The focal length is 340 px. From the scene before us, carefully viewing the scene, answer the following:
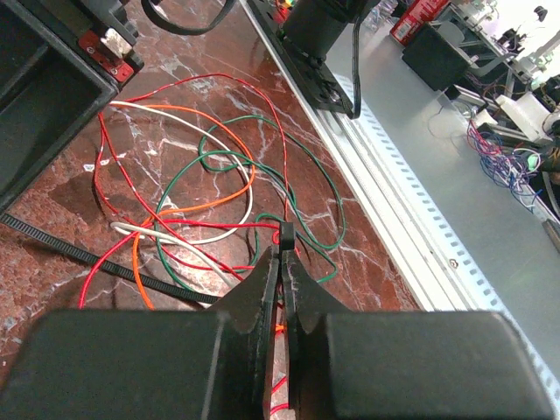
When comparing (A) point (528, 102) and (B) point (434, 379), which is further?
(A) point (528, 102)

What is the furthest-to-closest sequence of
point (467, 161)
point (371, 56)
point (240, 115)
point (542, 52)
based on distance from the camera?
point (542, 52)
point (371, 56)
point (467, 161)
point (240, 115)

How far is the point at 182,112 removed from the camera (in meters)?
0.255

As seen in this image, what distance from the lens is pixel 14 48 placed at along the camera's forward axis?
0.112 metres

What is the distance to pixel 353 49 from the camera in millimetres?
366

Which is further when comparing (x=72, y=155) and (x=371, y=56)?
(x=371, y=56)

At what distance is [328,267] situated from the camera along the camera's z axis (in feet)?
0.802

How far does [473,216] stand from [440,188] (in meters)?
0.057

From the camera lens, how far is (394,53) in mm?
676

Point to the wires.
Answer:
(144, 229)

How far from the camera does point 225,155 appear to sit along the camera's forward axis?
25.3 centimetres

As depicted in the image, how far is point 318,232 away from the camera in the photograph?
10.26 inches

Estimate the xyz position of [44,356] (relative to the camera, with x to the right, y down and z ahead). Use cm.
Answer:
(-2.2, 1.4, 3.2)

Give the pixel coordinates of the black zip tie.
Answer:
(88, 255)

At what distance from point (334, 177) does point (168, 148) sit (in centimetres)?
15.3

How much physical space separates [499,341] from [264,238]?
198mm

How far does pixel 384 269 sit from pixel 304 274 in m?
0.187

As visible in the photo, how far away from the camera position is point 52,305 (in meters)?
0.142

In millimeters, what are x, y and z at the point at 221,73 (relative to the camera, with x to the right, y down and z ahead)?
(-54, -127, 313)
